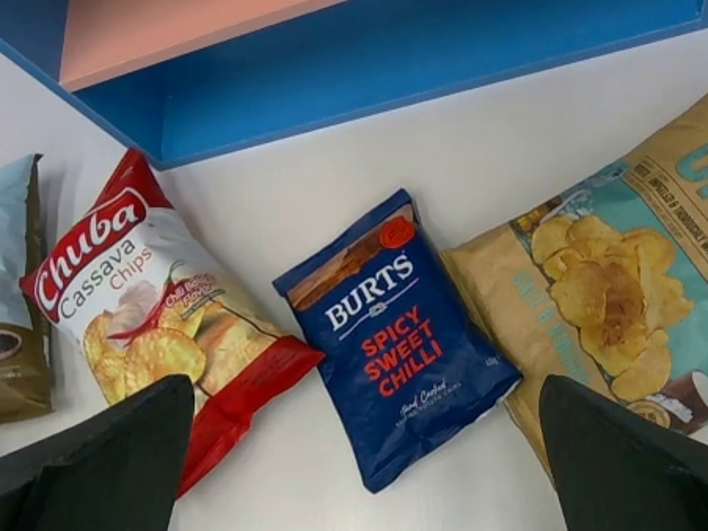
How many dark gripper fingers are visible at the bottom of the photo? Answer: Two
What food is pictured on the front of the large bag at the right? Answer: Potato chips (crisps)
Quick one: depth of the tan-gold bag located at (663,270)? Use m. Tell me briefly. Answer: It's about 0.357 m away.
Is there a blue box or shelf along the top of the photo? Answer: Yes
